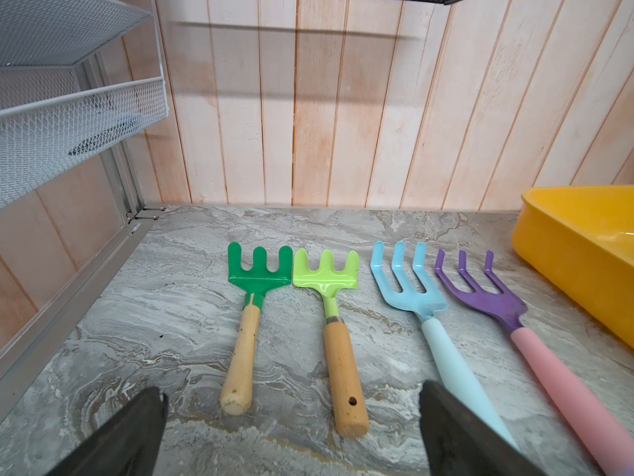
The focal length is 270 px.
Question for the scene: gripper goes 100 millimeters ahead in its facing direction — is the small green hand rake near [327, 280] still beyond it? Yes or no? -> yes
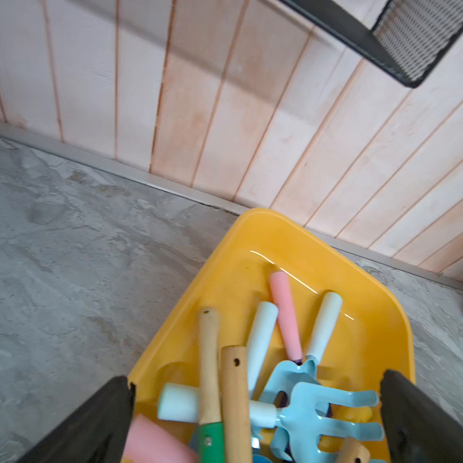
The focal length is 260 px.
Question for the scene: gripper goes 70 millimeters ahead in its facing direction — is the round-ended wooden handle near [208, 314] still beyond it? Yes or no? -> yes
